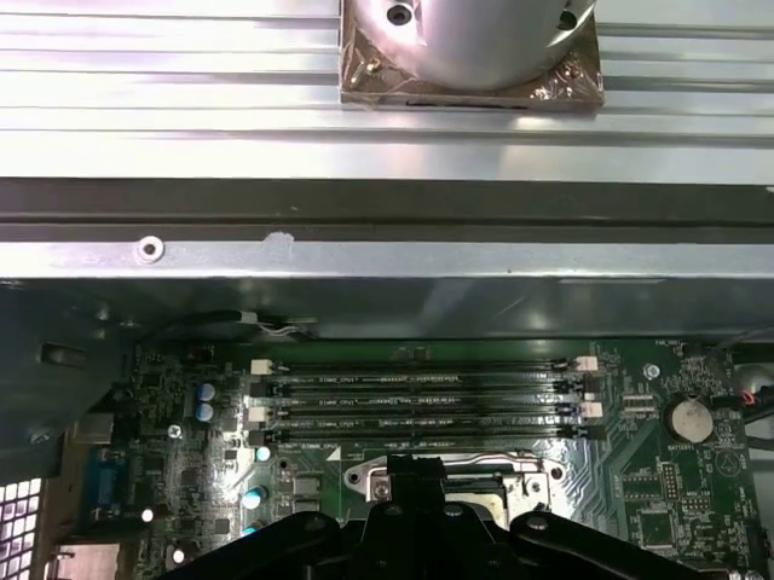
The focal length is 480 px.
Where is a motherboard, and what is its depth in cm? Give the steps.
Position in the image: (606, 434)
Edge pixels: (90, 460), (747, 455)
Span in pixels = √((747 - 90)² + (460 - 455)²) = 657 px
Real span ≈ 30.8 cm
Depth = focal length · real span / span in pixels = 480 · 30.8 / 657 = 22.5 cm
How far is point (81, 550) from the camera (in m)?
0.183
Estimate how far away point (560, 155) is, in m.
0.278
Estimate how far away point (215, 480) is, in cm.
21.9
